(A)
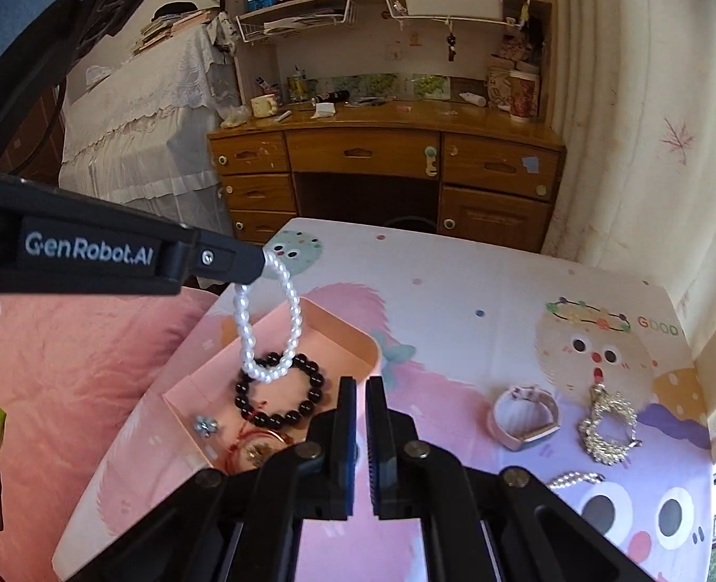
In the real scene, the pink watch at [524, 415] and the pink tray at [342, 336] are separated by 195 mm, point to point.
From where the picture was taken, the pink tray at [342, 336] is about 319 mm away.
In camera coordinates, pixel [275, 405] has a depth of 289 mm.
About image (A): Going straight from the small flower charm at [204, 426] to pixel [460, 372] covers 255 mm.
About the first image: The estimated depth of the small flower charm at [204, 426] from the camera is 260 mm.
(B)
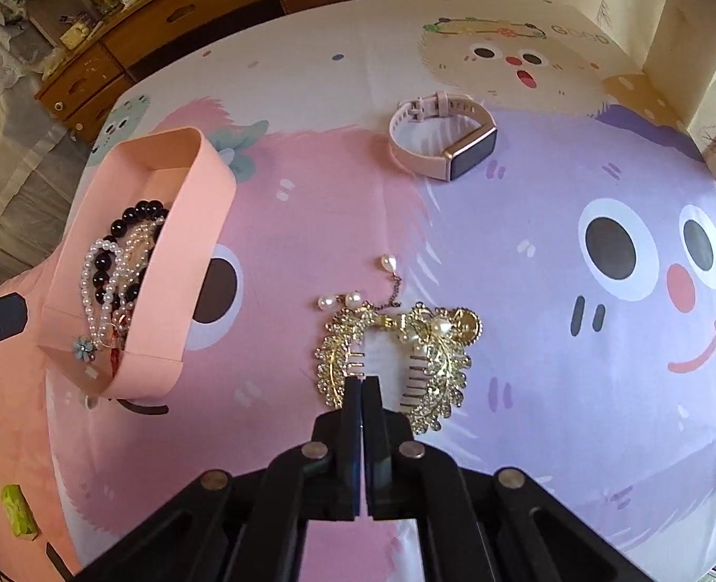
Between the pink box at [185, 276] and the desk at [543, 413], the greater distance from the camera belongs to the pink box.
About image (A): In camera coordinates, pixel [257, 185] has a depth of 1102 mm.
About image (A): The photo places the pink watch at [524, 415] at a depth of 255 mm.
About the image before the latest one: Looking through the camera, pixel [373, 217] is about 1063 mm away.
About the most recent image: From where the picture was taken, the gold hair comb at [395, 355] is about 155 mm away.
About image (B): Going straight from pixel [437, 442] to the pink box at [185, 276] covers 164 mm.
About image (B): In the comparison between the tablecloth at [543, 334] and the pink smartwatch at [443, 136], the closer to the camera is the tablecloth.
